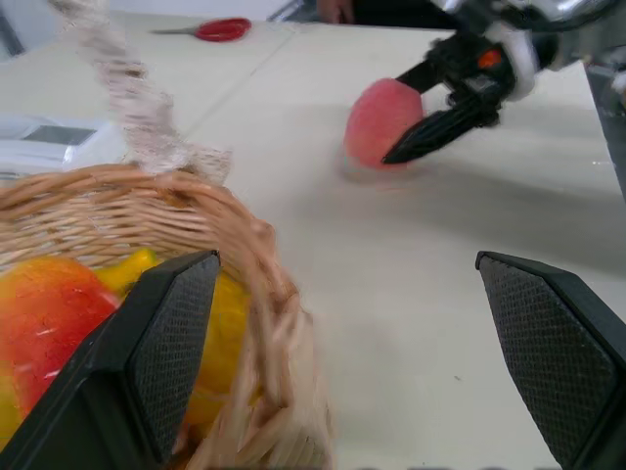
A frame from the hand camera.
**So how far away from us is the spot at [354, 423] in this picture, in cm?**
It's 18.2 cm away.

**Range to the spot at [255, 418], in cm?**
Around 9.3 cm.

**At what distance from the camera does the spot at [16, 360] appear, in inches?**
I'd estimate 5.3 in.

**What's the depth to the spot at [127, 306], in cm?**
Close to 6.9 cm.

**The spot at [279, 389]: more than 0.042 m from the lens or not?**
Yes.

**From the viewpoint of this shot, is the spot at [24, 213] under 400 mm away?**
Yes.

